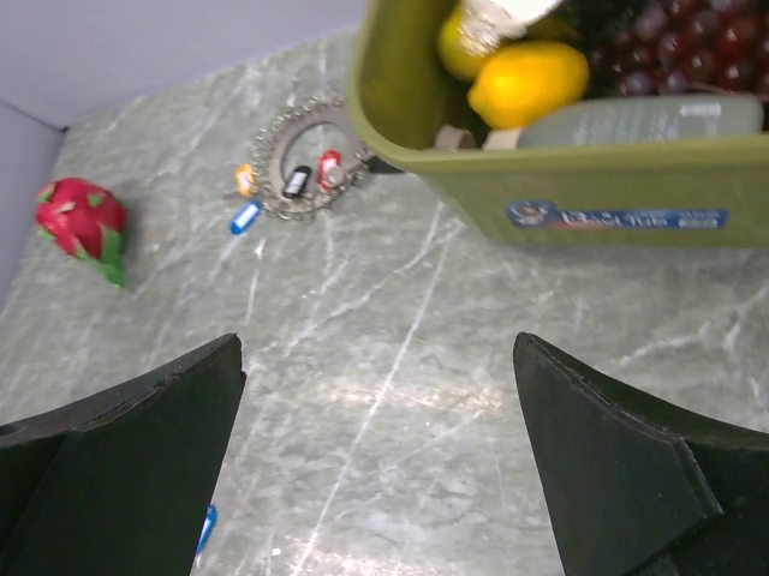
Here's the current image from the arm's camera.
[request] From the camera, how far is the green bin near (409, 96)? Tell me briefly.
[reply] About 338 mm.
[request] Is the gripper currently to the right of the yellow fruit near (529, 78), so that it must move left? (yes/no)
[reply] No.
[request] How far forward, along the gripper's axis, is the yellow fruit near (529, 78) from the tips of the jaws? Tell me briefly.
[reply] Roughly 243 mm.
[request] How far to the side of the end effector does the green bin near (409, 96) lie? Tell me briefly.
[reply] Just about 15 mm right.
